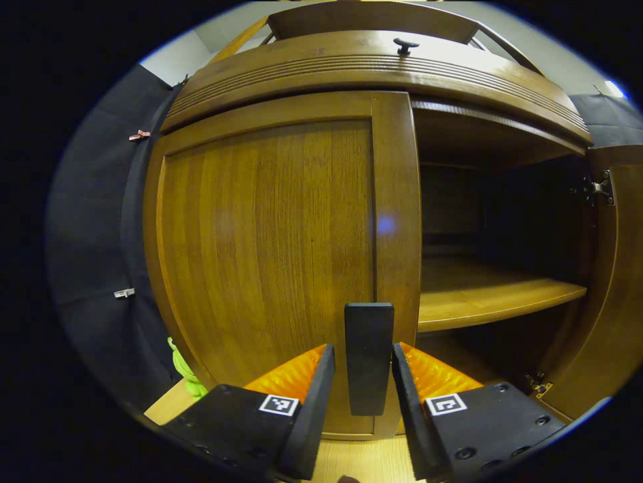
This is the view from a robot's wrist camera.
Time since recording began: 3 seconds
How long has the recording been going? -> The recording has been going for 3 seconds.
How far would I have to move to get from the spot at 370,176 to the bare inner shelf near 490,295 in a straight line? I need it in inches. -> The distance is about 7.6 inches.
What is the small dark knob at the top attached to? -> The front of the wooden drawer
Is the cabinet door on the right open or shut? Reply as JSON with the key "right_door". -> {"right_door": "open"}
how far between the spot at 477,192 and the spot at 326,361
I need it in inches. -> Roughly 21.8 inches.
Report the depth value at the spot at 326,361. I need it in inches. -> Around 4.4 inches.
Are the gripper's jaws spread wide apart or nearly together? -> Nearly together, around a dark upright piece
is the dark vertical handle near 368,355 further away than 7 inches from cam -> No.
